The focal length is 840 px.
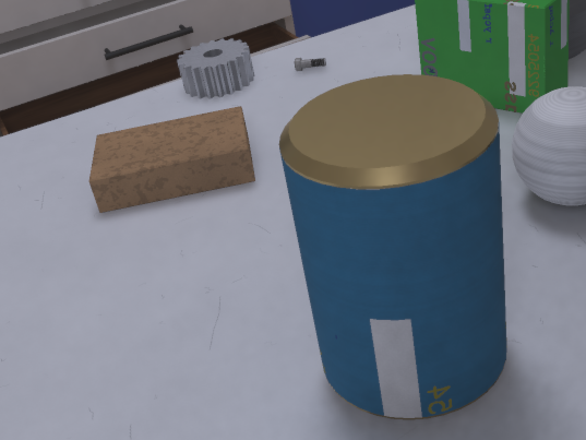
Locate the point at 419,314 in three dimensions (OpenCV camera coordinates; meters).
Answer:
(0.042, 0.032, 0.282)

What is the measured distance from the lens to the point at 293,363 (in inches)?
13.85

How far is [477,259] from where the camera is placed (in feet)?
0.918

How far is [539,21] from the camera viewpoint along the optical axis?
45.5 cm

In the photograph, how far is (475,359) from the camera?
11.87 inches

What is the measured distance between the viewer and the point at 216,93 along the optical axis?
0.586 meters

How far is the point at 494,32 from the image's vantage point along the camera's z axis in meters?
0.477

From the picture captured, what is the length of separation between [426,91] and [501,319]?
0.088 m

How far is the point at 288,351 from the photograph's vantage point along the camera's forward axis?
0.358m

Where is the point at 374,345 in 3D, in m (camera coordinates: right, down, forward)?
(0.028, 0.044, 0.293)

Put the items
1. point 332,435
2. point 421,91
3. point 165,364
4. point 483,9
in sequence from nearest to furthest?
point 421,91
point 332,435
point 165,364
point 483,9

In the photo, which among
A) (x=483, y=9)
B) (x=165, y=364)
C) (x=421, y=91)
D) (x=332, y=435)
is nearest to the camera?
(x=421, y=91)

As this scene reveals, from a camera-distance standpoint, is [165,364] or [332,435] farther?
[165,364]

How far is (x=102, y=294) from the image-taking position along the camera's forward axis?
0.415 m

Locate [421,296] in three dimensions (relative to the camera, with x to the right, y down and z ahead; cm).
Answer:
(4.3, 2.5, 27.8)

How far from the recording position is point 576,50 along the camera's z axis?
1.769ft

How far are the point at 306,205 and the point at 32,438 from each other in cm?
15.7

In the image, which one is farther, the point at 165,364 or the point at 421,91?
the point at 165,364

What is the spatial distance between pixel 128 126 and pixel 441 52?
21.3 centimetres

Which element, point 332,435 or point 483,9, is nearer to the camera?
point 332,435

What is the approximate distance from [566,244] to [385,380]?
13.5 centimetres

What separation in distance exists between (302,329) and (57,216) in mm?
188

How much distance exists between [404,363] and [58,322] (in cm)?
18.4
